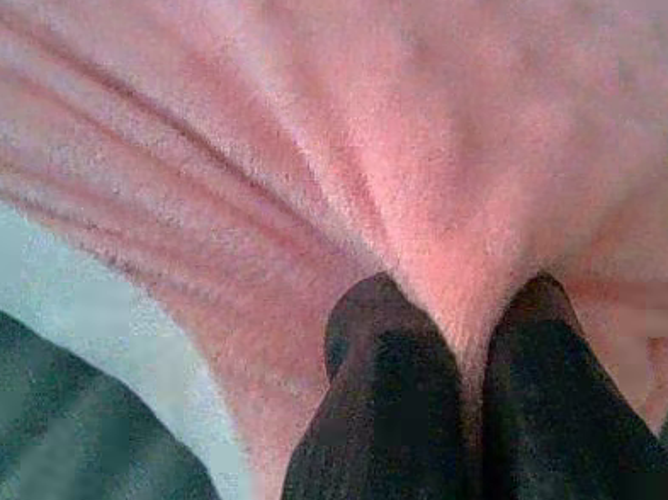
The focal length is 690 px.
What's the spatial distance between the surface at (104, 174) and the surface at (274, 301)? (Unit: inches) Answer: 1.6 in.
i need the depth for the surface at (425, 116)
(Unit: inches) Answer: 3.9 in.
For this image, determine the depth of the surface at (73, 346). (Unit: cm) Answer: 16.2 cm.
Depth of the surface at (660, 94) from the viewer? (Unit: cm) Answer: 12.6 cm.
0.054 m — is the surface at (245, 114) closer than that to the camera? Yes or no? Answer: No.
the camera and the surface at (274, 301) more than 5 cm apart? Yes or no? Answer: Yes.
